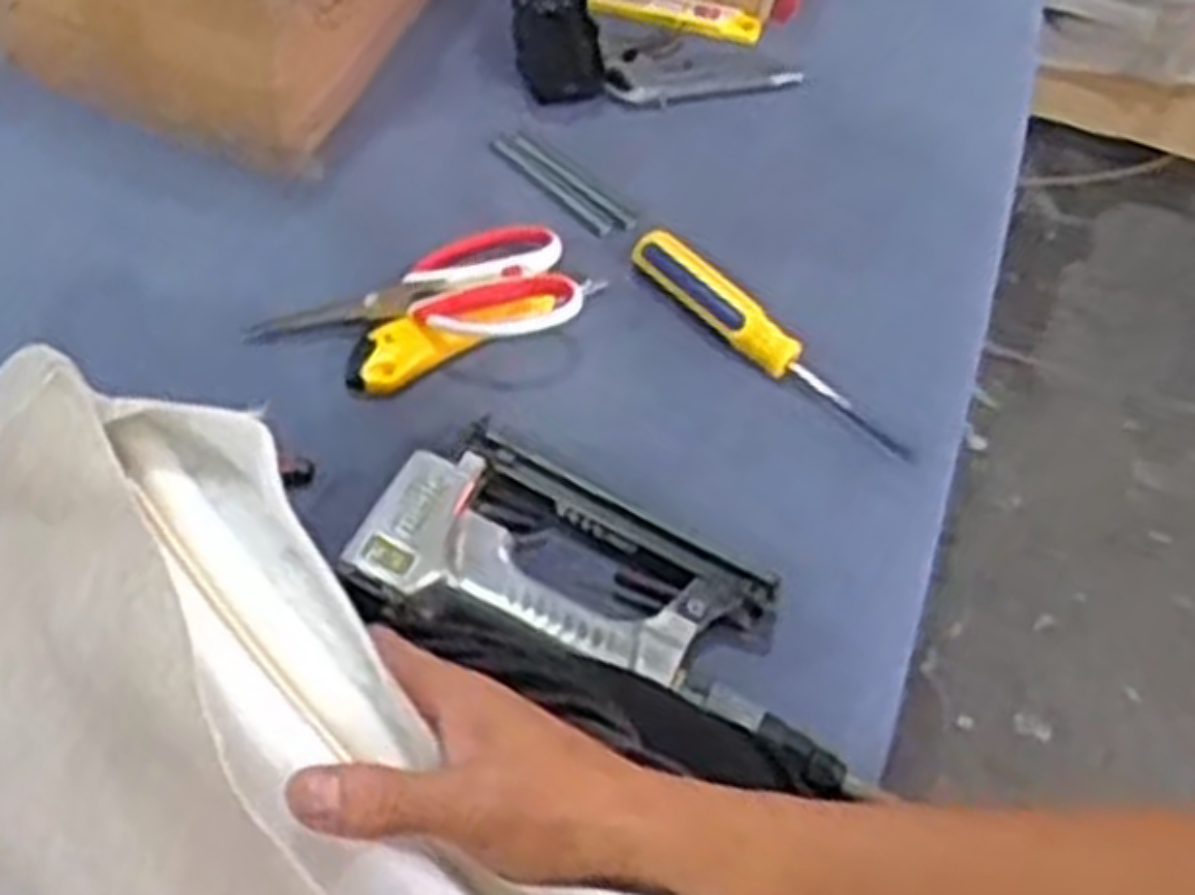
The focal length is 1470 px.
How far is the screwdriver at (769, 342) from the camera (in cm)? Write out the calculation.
Edges: (637, 237), (908, 457)
Real span parallel to the image plane: about 20.1 cm
Span in pixels = sqrt((908 - 637)^2 + (457 - 237)^2) = 349 px
Distance from the camera = focal length * real span / span in pixels = 1470 * 20.1 / 349 = 84.7 cm
